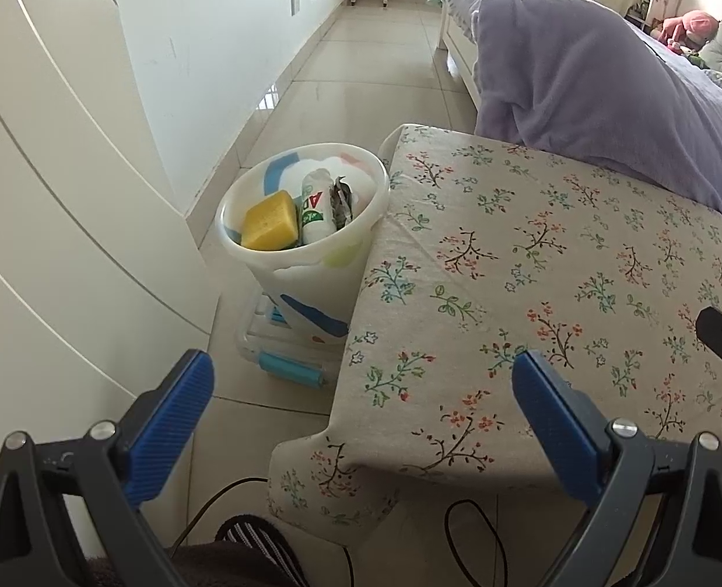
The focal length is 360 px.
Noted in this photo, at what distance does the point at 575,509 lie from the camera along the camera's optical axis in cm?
44.0

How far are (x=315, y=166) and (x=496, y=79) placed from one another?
279 mm

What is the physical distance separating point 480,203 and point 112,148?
0.381 meters

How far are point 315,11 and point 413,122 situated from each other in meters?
0.949

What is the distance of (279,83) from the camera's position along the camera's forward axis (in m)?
1.063

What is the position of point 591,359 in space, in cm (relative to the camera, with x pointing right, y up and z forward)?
(18.5, -5.8, 24.4)

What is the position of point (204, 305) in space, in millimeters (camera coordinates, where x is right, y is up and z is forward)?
(-259, -24, 558)

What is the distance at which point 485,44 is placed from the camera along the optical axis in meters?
0.375

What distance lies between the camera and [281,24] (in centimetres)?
94.6

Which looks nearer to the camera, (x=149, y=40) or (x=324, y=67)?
(x=149, y=40)

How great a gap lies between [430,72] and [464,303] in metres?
1.390

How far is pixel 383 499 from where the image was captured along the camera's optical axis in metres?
0.260

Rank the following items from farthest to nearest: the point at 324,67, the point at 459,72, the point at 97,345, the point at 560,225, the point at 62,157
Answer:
the point at 324,67, the point at 459,72, the point at 560,225, the point at 97,345, the point at 62,157

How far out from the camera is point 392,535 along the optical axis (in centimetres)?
44.2

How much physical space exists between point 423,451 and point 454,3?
4.307 feet

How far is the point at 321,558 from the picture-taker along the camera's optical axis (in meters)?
0.409

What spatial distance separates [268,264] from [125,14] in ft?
1.477

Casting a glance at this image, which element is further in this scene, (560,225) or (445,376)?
(560,225)

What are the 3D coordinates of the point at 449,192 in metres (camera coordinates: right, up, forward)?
(0.090, 0.100, 0.344)

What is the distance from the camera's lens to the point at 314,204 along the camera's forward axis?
1.231 feet

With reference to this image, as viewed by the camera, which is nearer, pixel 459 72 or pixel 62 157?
pixel 62 157

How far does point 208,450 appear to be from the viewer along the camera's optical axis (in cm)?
48.5

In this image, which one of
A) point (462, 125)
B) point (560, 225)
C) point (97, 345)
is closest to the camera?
point (97, 345)
